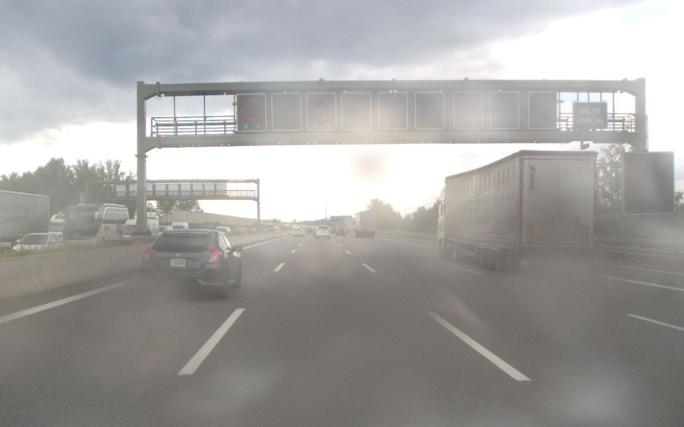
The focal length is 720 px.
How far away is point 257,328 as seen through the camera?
1099 cm

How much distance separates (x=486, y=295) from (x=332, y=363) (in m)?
9.32

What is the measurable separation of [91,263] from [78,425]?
611 inches

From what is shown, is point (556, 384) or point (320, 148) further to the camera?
point (320, 148)

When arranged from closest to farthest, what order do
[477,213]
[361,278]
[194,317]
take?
[194,317] < [361,278] < [477,213]

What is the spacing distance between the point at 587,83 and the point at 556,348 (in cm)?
3023

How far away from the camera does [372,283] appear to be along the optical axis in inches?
796

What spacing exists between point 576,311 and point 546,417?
8539mm

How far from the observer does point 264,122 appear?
35.8 meters

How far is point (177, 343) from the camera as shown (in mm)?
9433

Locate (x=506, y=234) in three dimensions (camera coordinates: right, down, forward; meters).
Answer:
(5.85, 0.72, 25.61)

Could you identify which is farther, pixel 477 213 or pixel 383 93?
pixel 383 93

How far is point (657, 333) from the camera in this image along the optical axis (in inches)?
426

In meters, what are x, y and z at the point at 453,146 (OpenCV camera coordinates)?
(5.65, -3.21, 36.41)

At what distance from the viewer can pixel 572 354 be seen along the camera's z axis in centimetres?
884

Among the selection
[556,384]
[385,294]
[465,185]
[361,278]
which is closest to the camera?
[556,384]

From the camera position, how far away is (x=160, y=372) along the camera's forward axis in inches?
297

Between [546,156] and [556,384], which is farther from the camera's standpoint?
[546,156]

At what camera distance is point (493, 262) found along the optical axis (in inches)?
1085

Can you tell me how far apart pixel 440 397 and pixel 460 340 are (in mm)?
3490

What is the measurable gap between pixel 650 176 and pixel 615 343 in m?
29.1

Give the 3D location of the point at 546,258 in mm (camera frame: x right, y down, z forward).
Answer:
(6476, 1351, 22844)

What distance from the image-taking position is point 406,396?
654 cm
